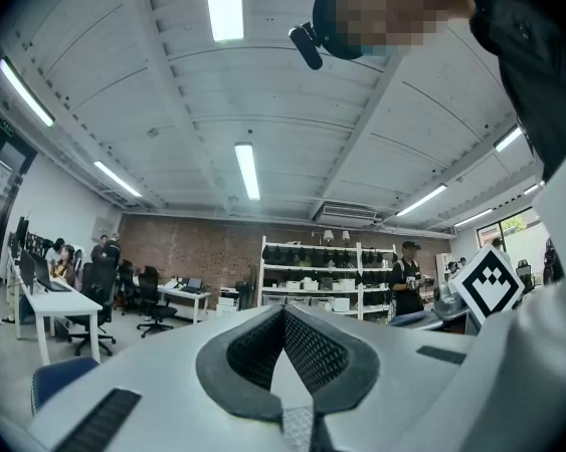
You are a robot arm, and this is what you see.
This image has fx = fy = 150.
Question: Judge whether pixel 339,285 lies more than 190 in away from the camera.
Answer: No.

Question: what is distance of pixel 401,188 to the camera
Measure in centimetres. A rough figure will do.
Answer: Depth: 255 cm.

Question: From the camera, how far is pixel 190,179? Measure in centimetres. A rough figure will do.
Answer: That's 265 cm.

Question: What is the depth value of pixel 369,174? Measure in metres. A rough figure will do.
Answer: Around 2.33 m.

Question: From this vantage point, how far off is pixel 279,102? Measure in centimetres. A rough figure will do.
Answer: Roughly 136 cm.

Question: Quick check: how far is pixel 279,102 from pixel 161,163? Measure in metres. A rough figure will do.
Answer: Around 2.26 m.

